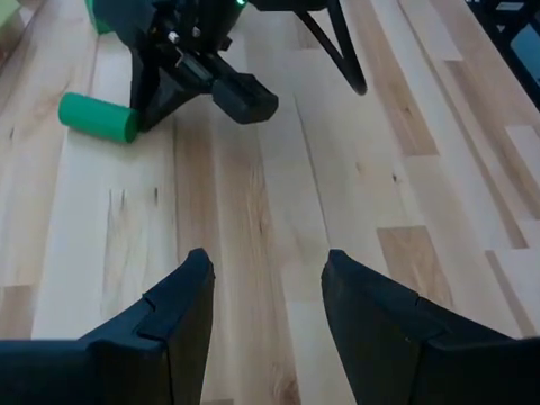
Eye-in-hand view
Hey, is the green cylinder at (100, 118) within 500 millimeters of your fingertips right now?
yes
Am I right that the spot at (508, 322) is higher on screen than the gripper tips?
no
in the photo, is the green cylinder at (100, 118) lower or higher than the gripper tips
higher
